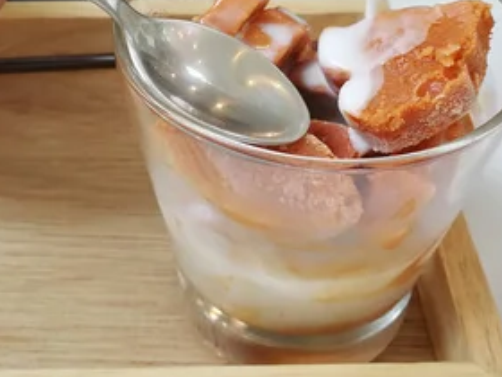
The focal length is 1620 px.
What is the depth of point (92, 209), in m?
0.38
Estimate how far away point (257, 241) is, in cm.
31.9
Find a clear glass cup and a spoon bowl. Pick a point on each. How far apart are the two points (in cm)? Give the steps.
Clear glass cup: at (312, 210), depth ≈ 30.9 cm
Spoon bowl: at (216, 79), depth ≈ 33.7 cm
Difference across the image ≈ 3.0 cm
Depth difference = 33.7 - 30.9 = 2.8 cm
Distance = √(difference across the image² + depth difference²) = √(3.0² + 2.8²) = 4.1 cm
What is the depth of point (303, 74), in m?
0.35
